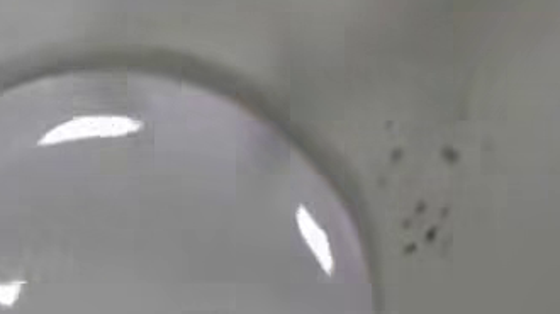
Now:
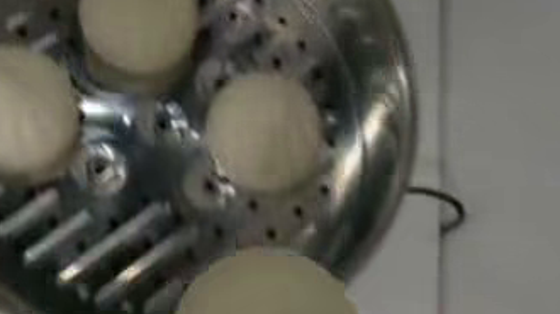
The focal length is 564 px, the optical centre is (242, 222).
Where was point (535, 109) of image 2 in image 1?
out of view
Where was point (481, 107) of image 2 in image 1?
out of view
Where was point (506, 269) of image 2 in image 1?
out of view
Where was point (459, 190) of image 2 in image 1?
out of view
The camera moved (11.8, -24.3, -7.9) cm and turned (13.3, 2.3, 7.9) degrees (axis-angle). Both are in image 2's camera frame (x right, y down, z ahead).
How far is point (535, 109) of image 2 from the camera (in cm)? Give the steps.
Same point in image 1: out of view, so can't triangulate
Depth by eye ≈ 62.6 cm
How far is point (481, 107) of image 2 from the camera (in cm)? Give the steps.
Same point in image 1: out of view, so can't triangulate
Depth by eye ≈ 61.1 cm
